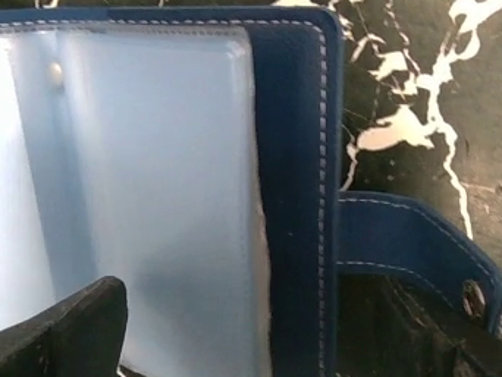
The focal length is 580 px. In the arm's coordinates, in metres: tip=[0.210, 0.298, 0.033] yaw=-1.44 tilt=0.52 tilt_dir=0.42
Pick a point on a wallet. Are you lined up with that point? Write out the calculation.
Wallet: pixel (41, 151)
Going straight down, the gripper lands at: (248, 287)
Gap right in the image ~ -0.051 m
Gap up in the image ~ 0.034 m
Image right, in the arm's axes = (cos(yaw), sin(yaw)) = (cos(-1.44), sin(-1.44)) = (0.130, -0.991)
Image up, in the arm's axes = (-sin(yaw), cos(yaw)) = (0.991, 0.130)
Move = gap right * image right + gap up * image up = -0.051 * (0.130, -0.991) + 0.034 * (0.991, 0.130) = (0.027, 0.055) m
New position = tip + move = (0.210, 0.298) + (0.027, 0.055) = (0.237, 0.353) m
Length of the move = sqrt(0.027**2 + 0.055**2) = 0.061 m
Lined up (within 0.02 m)? 0.061 >= 0.02, so no
